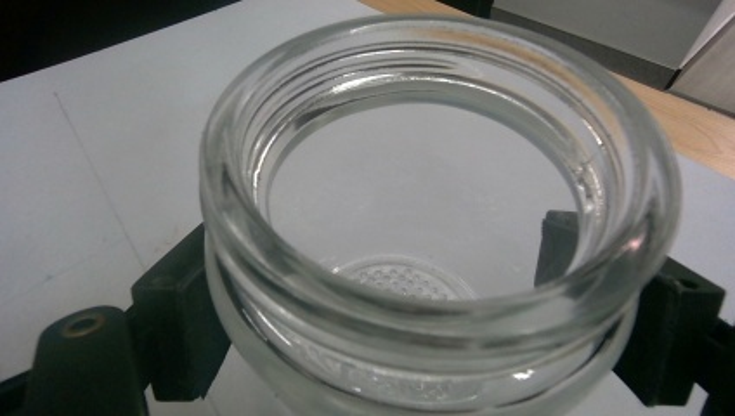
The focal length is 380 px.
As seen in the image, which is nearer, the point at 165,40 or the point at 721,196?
the point at 721,196

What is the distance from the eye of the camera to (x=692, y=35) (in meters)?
1.281

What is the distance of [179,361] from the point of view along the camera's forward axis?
2.68 inches

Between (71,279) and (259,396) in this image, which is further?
(71,279)

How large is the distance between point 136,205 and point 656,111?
38.1 cm

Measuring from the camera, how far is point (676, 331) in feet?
0.218

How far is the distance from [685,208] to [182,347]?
0.877 ft

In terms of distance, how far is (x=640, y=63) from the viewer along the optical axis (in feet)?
4.626

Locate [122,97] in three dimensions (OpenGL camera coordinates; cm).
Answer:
(-20.1, 9.2, -30.8)

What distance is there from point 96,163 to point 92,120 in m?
0.055

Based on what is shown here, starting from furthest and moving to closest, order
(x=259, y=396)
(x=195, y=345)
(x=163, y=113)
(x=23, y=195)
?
(x=163, y=113) → (x=23, y=195) → (x=259, y=396) → (x=195, y=345)

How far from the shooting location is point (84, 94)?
1.027ft

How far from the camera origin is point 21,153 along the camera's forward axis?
0.270m

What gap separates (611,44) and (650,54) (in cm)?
14.4

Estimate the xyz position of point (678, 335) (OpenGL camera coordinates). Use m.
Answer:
(0.056, -0.023, -0.067)

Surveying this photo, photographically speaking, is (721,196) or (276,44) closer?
(721,196)

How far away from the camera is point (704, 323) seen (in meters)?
0.066

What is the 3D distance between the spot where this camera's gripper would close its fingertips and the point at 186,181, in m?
0.187

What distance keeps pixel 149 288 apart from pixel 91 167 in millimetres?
250

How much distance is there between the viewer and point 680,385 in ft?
0.228

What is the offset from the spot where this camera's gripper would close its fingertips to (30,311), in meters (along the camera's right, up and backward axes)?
(-0.180, -0.044, -0.078)

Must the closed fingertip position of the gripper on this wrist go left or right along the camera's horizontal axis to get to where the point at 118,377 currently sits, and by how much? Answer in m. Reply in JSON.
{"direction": "left", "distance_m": 0.044}

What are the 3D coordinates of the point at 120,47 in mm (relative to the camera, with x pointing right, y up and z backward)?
(-237, 156, -360)

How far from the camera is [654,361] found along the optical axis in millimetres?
70

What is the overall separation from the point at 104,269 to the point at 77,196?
0.231 ft

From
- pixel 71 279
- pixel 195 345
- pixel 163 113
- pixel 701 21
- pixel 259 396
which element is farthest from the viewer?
pixel 701 21

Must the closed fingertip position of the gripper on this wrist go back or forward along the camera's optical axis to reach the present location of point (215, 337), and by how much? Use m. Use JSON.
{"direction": "back", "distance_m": 0.036}
